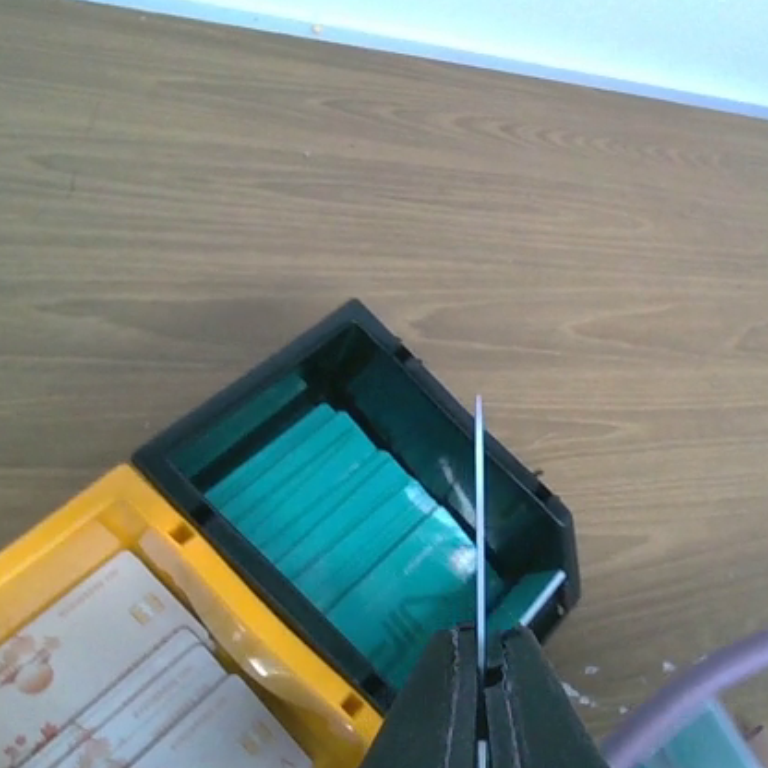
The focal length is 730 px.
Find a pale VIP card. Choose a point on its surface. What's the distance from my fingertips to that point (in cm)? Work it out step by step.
Where the fingertips would meet: pixel (484, 675), depth ≈ 9.5 cm
Pale VIP card: pixel (52, 667), depth ≈ 28.2 cm
Ahead = object depth − fingertip depth = 28.2 − 9.5 = 18.7 cm
Right of the fingertips ≈ -16.9 cm
Down from the fingertips ≈ 6.5 cm
Distance = √(ahead² + right² + down²) = √(18.7² + (-16.9)² + 6.5²) = 26.0 cm
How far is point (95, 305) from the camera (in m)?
0.36
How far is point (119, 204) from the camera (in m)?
0.39
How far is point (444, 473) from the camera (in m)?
0.36
